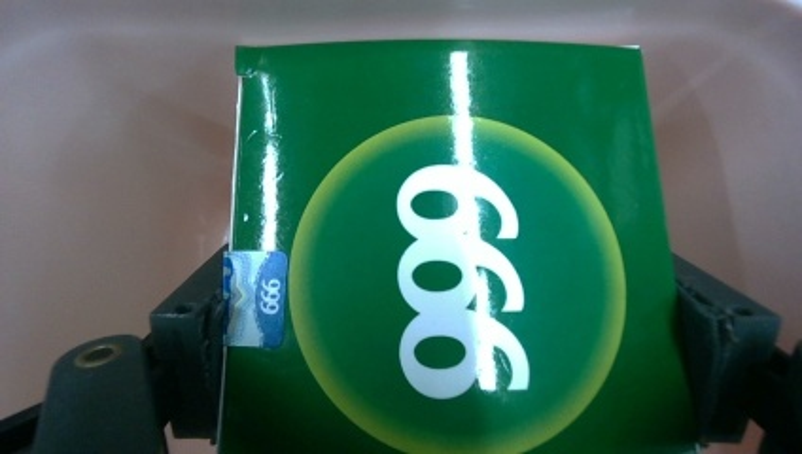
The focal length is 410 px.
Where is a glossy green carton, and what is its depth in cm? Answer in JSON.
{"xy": [449, 203], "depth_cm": 7.4}
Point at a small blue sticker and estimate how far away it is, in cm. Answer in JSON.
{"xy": [254, 269], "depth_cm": 7.2}
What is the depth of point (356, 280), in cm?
7.2
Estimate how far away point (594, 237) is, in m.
0.073
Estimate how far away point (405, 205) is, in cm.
7.4
